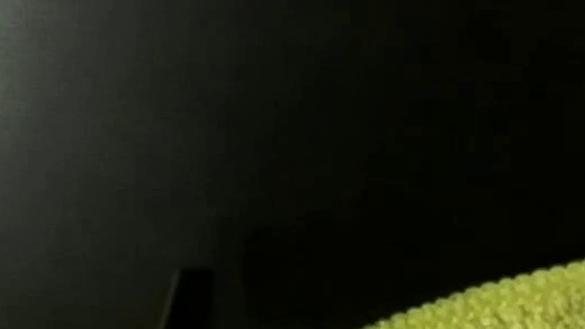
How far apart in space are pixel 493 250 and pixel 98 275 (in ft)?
0.275

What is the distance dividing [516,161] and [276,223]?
4.9cm

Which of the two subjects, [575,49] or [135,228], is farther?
[135,228]

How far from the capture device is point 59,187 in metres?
0.172

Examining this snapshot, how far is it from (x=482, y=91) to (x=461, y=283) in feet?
0.132

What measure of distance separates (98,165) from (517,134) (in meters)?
0.084

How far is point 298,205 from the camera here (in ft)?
0.544

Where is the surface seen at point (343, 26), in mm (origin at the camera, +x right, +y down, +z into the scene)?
(9, -25, 152)

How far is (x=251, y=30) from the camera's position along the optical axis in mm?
155

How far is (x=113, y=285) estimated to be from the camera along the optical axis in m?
0.179

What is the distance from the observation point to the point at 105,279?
0.179 meters

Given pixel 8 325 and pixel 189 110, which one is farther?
pixel 8 325

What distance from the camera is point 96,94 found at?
16.4cm

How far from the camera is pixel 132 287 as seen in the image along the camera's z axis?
0.178 m

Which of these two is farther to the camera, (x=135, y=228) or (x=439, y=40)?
(x=135, y=228)

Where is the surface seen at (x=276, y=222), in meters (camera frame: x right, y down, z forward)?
(-0.003, 0.012, 0.168)

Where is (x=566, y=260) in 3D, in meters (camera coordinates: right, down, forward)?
(0.054, 0.019, 0.161)

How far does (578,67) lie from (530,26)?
0.012 m

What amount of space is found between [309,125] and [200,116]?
0.85 inches

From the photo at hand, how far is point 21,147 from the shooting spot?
170mm

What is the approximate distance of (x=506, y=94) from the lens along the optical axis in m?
0.152
